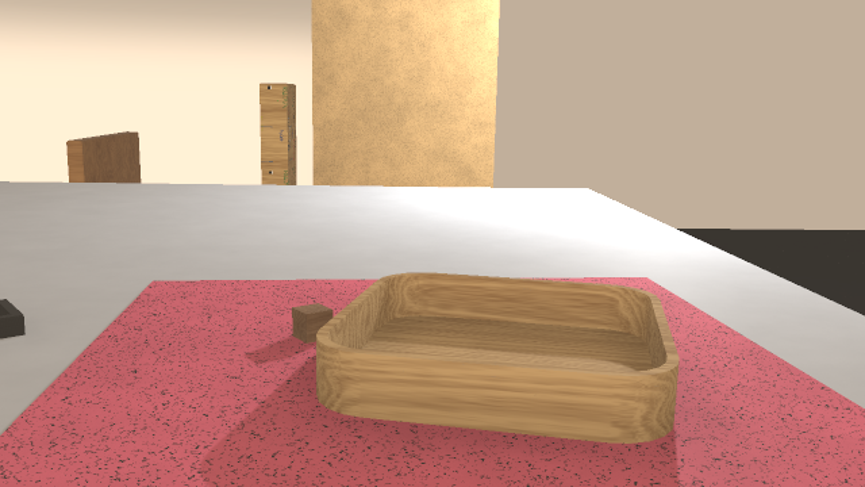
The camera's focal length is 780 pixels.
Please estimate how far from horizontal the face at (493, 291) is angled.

roughly 90 degrees

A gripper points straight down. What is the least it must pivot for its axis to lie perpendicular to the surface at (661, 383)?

roughly 90 degrees

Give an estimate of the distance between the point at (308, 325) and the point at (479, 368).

roughly 17.5 cm

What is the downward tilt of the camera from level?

roughly 11 degrees

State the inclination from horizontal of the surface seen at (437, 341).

roughly 0 degrees

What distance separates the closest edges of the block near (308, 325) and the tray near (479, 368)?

roughly 2.2 cm

